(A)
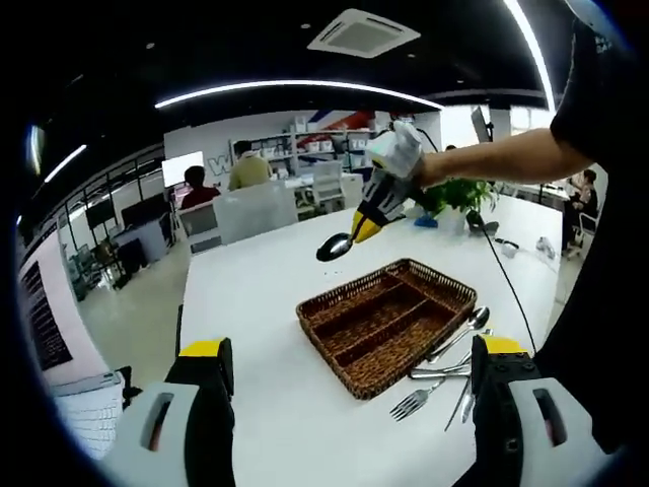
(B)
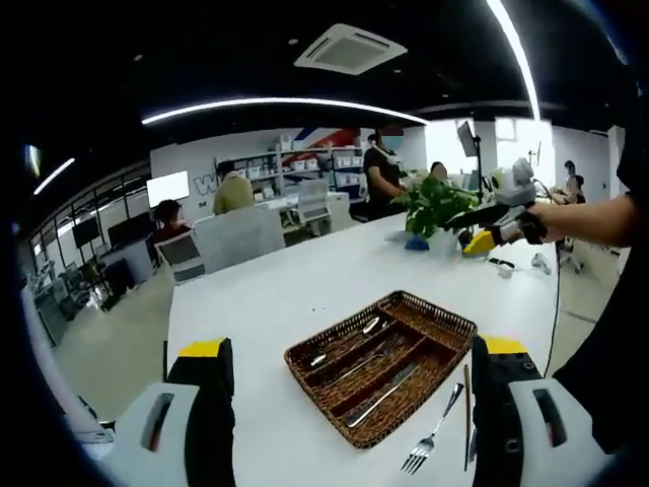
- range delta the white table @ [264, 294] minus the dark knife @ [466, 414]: 45.4 cm
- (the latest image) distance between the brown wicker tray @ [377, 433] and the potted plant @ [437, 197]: 75.9 cm
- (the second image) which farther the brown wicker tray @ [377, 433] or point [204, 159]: point [204, 159]
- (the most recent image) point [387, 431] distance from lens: 23.5 cm
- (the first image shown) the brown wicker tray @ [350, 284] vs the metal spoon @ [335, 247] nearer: the metal spoon
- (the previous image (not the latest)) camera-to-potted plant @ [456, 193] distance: 74.4 cm
